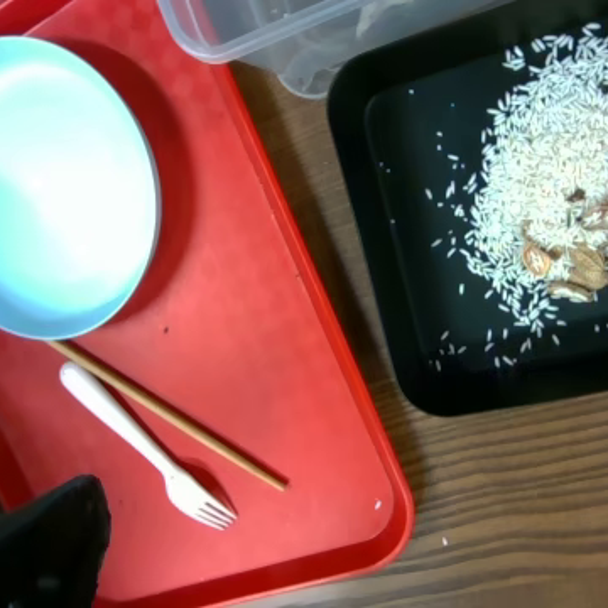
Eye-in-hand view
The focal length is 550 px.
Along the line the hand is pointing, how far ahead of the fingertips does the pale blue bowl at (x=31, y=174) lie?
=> 0.282 metres.
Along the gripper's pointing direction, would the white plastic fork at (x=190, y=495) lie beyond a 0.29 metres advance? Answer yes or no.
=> No.
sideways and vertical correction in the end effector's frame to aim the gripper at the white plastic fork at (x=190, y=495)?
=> 0.122 metres to the left, then 0.199 metres down.
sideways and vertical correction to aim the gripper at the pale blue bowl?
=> 0.221 metres to the left, then 0.000 metres up.
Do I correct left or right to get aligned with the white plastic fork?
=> Left.
